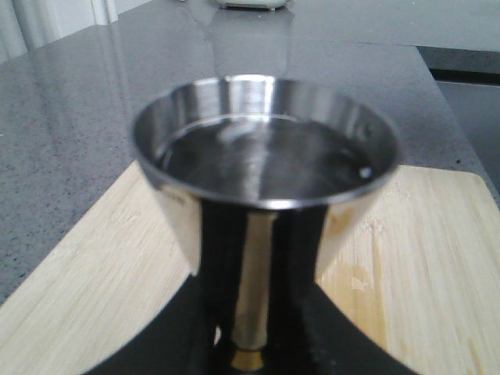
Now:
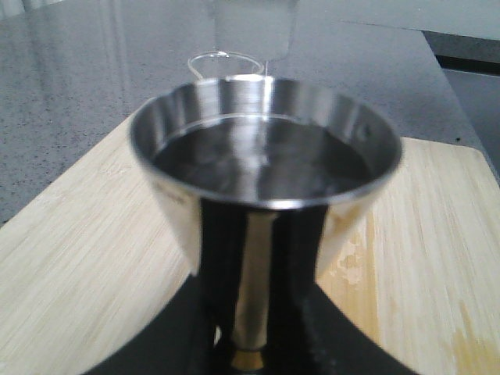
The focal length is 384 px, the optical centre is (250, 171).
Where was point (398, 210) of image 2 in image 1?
[402, 244]
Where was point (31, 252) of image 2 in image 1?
[50, 311]
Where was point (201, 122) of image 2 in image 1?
moved
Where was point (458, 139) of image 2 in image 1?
[458, 161]
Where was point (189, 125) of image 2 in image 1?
moved
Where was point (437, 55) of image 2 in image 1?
[432, 68]
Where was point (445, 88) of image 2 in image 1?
[442, 107]
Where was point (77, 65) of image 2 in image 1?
[82, 105]
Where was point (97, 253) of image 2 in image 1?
[113, 308]
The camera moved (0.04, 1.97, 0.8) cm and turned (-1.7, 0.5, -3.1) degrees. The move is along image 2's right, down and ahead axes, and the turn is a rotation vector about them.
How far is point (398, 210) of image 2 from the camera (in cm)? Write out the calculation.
In image 1: (402, 244)
Lens distortion: small
Corrected for the turn = (402, 244) rotated by (1.7, -0.5, 3.1) degrees = (393, 240)
Disparity in y = 240 - 210 = 30 px
Pixels from centre = 240 - 171 = 69 px
Depth = (focal length × move down - pixels from centre × move ahead) / disparity = (384 × 1.97 - 69 × 0.8) / 30 = (756.48 - 55.2) / 30 = 701.28 / 30 = 23.4 cm
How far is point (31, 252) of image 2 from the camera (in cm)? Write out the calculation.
In image 1: (50, 311)
Lens distortion: small
Corrected for the turn = (50, 311) rotated by (1.7, -0.5, 3.1) degrees = (41, 288)
Disparity in y = 288 - 252 = 36 px
Pixels from centre = 288 - 171 = 117 px
Depth = (focal length × move down - pixels from centre × move ahead) / disparity = (384 × 1.97 - 117 × 0.8) / 36 = (756.48 - 93.6) / 36 = 662.88 / 36 = 18.4 cm
